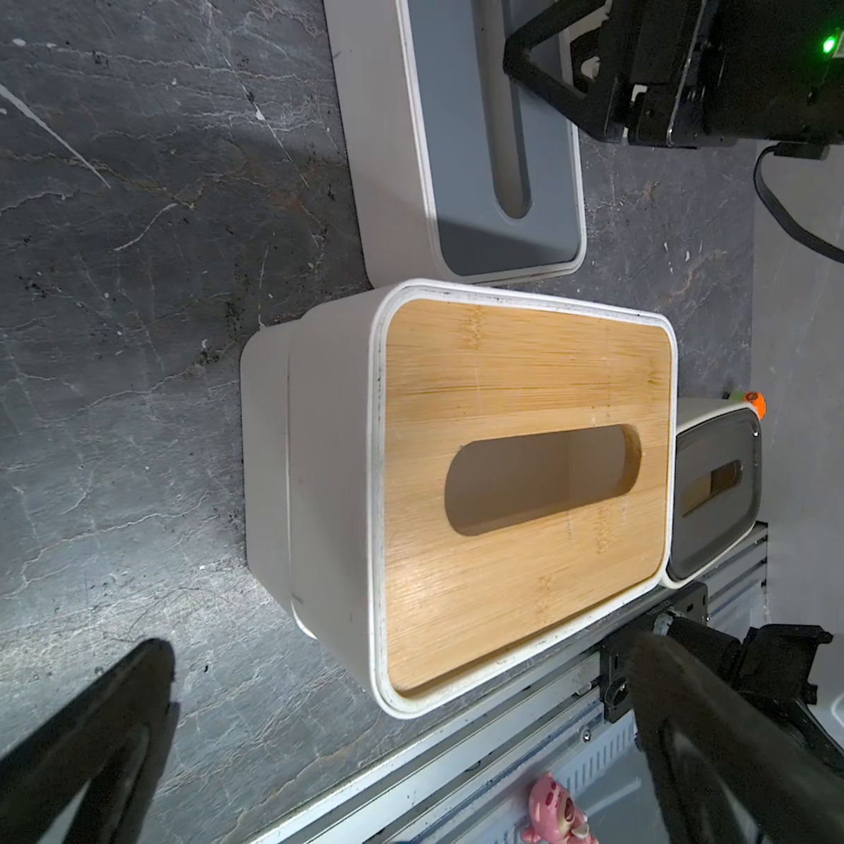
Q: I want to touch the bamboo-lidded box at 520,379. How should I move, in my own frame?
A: Right by 41 mm, up by 21 mm, forward by 88 mm
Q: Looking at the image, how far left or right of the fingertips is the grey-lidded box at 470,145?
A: Right by 31 mm
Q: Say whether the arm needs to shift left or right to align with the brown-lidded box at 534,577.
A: Right
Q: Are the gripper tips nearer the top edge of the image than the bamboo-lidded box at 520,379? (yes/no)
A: No
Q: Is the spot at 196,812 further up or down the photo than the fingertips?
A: Down
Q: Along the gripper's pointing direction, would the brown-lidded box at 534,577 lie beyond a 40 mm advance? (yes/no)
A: Yes
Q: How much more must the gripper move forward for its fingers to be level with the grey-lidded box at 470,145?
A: About 189 mm
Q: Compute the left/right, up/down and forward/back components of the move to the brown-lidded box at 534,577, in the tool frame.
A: Right by 48 mm, down by 44 mm, forward by 66 mm
